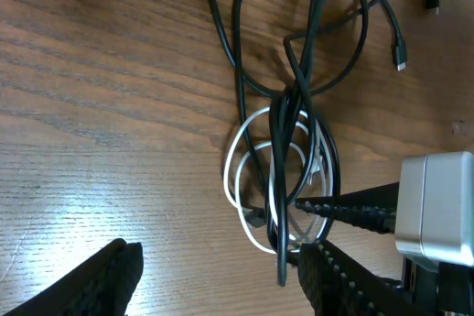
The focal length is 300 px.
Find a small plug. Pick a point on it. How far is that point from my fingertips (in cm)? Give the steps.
Where the fingertips would meet: at (218, 257), depth ≈ 9.5 cm
Small plug: at (399, 47), depth ≈ 27.5 cm
Forward = object depth − fingertip depth = 27.5 − 9.5 = 18.0 cm
Right of the fingertips ≈ 16.7 cm
Down from the fingertips ≈ -13.1 cm
Total distance = √(forward² + right² + down²) = √(18.0² + 16.7² + (-13.1)²) = 27.8 cm
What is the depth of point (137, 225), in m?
0.216
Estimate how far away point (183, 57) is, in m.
0.199
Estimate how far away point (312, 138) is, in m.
0.221
